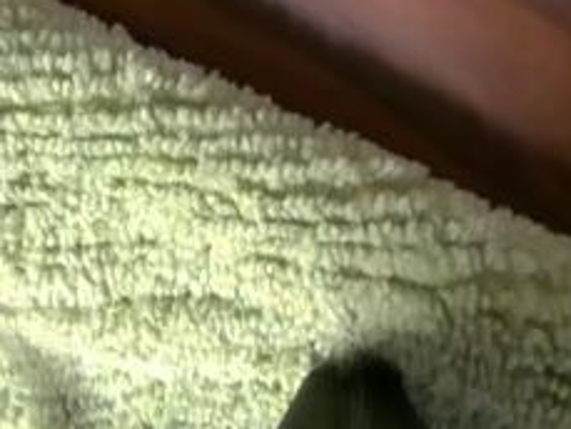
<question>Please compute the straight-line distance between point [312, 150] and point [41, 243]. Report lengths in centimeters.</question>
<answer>3.5 centimeters</answer>
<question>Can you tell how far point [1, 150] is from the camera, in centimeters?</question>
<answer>9.7 centimeters</answer>
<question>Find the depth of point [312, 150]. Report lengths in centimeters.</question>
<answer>8.7 centimeters</answer>
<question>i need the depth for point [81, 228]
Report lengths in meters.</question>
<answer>0.097 meters</answer>
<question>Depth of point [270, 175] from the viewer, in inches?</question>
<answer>3.4 inches</answer>
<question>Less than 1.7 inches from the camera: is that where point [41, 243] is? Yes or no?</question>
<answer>no</answer>
